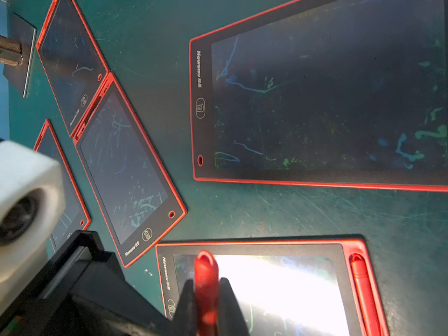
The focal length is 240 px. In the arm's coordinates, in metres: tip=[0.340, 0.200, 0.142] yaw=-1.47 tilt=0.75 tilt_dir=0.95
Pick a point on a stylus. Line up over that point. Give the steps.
Stylus: pixel (361, 277)
Spot straight below the gripper: (213, 300)
Offset right in the picture: about 0.047 m
Offset up in the picture: about -0.027 m (as if seen from straight overhead; perspective puts the point's pixel above the landing spot)
Picture right, in the arm's axes = (cos(yaw), sin(yaw)) = (cos(-1.47), sin(-1.47)) = (0.101, -0.995)
Picture up, in the arm's axes = (-sin(yaw), cos(yaw)) = (0.995, 0.101)
Move = offset right * picture right + offset up * picture up = 0.047 * (0.101, -0.995) + (-0.027) * (0.995, 0.101) = (-0.022, -0.049) m
New position = tip + move = (0.340, 0.200) + (-0.022, -0.049) = (0.318, 0.151) m
Length of the move = sqrt((-0.022)^2 + (-0.049)^2) = 0.054 m
Already lined up (within 0.02 m)? 0.054 >= 0.02, so no
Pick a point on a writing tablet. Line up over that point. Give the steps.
Writing tablet: pixel (352, 88)
Spot straight below the gripper: (213, 300)
Offset right in the picture: about 0.041 m
Offset up in the picture: about 0.105 m
Picture right, in the arm's axes = (cos(yaw), sin(yaw)) = (cos(-1.47), sin(-1.47)) = (0.101, -0.995)
Picture up, in the arm's axes = (-sin(yaw), cos(yaw)) = (0.995, 0.101)
Move = offset right * picture right + offset up * picture up = 0.041 * (0.101, -0.995) + 0.105 * (0.995, 0.101) = (0.109, -0.030) m
New position = tip + move = (0.340, 0.200) + (0.109, -0.030) = (0.449, 0.170) m
Length of the move = sqrt(0.109^2 + (-0.030)^2) = 0.113 m
Already lined up (within 0.02 m)? 0.113 >= 0.02, so no
